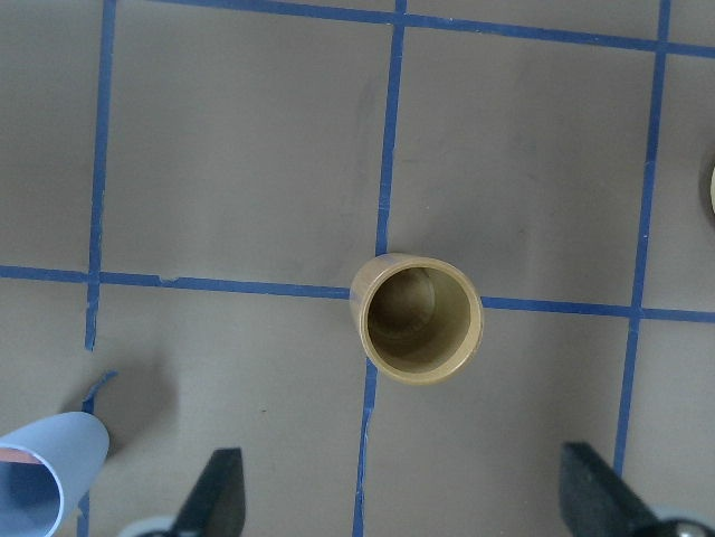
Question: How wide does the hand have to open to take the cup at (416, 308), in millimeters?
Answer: 84

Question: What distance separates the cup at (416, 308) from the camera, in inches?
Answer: 17.7

